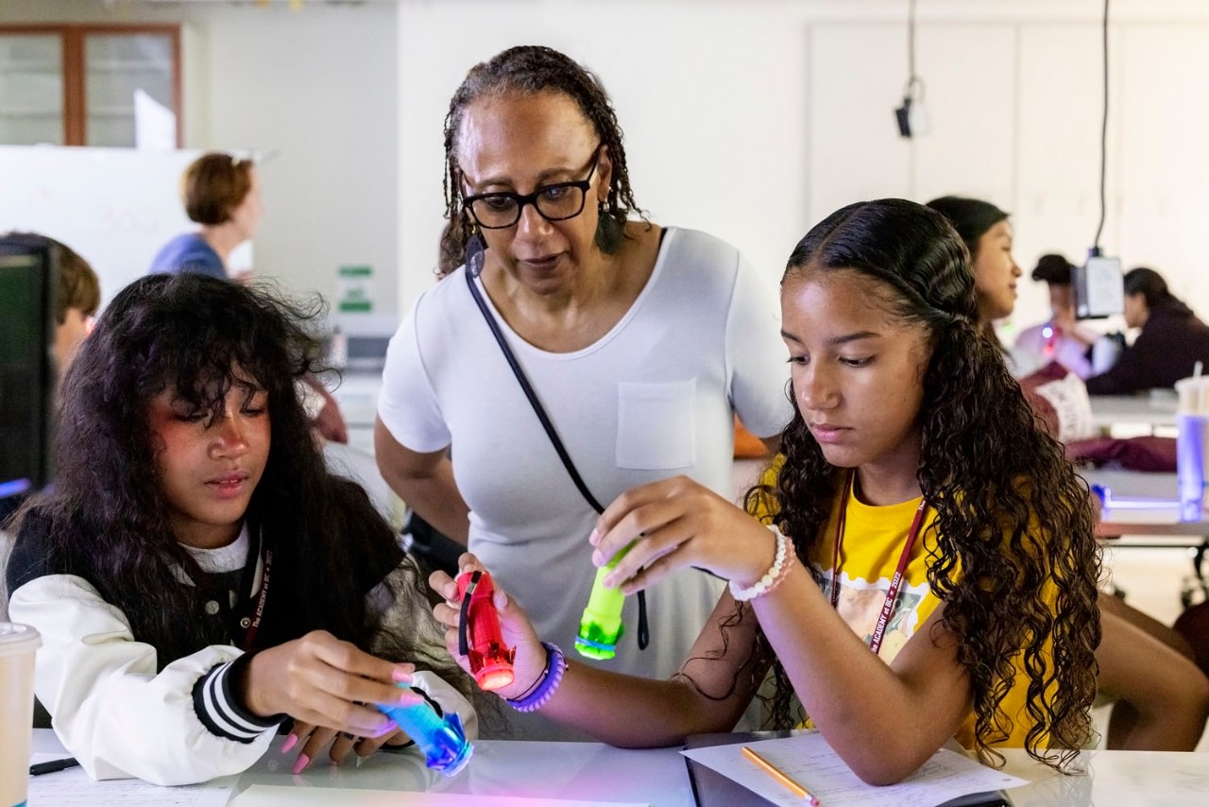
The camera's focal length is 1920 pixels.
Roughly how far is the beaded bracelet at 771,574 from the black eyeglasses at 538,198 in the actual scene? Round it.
60 cm.
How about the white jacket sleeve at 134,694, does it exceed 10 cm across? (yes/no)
Yes.
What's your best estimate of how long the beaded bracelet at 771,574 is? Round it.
7 cm.
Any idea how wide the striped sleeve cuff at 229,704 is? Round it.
7 cm.
